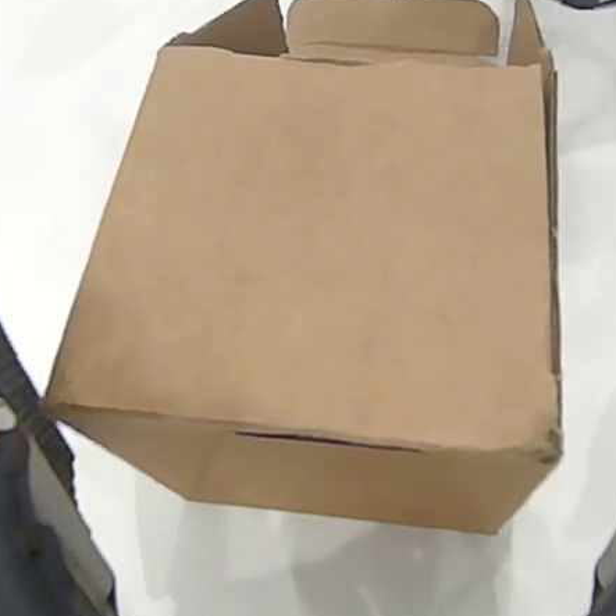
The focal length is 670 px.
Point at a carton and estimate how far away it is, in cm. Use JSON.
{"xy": [335, 266], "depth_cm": 11.2}
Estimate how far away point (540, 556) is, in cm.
16.0
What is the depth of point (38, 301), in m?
0.20
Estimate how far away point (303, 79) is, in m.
0.13
